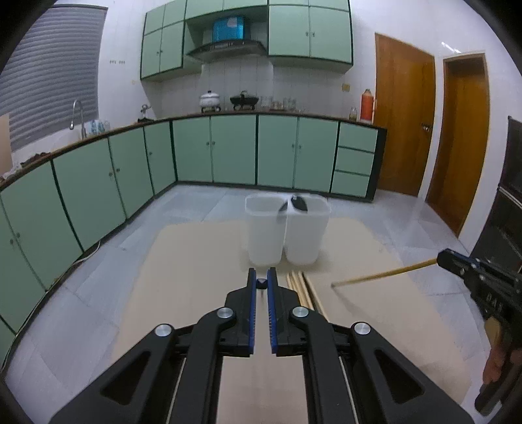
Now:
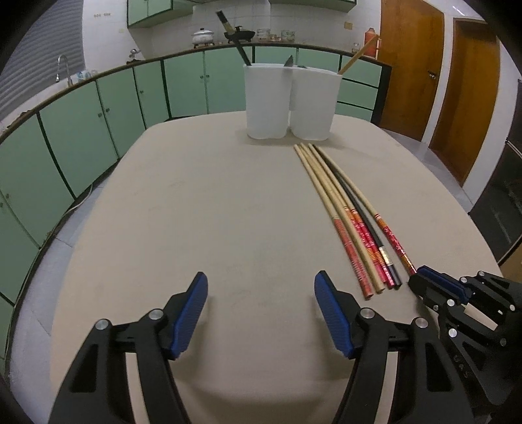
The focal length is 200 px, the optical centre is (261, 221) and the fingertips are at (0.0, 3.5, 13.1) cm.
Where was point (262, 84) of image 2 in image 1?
[260, 227]
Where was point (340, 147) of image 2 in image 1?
[326, 270]
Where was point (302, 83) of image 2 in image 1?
[294, 224]
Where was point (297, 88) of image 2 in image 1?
[290, 227]
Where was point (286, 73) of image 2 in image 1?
[281, 218]
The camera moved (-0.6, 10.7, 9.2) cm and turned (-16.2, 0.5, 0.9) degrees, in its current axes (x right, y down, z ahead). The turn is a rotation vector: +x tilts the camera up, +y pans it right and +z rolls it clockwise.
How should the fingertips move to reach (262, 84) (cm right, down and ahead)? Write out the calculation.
Same point in image 1: (260, 227)
Lens distortion: too large to triangulate
Depth ≈ 22.8 cm
Right of the camera ≈ 0.1 cm
Down from the camera ≈ -19.0 cm
From the fingertips = (right, down, depth) − fingertips = (0.1, -19.0, 22.8) − (0.0, 3.5, 13.1) = (0.1, -22.5, 9.7) cm
Between the fingers? no
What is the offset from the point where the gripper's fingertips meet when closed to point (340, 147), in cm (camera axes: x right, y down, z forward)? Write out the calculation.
Same point in image 1: (326, 270)
Lens distortion: too large to triangulate
Depth ≈ 29.6 cm
Right of the camera ≈ 13.1 cm
Down from the camera ≈ -12.4 cm
From the fingertips = (right, down, depth) − fingertips = (13.1, -12.4, 29.6) − (0.0, 3.5, 13.1) = (13.1, -15.9, 16.5) cm
Between the fingers? no
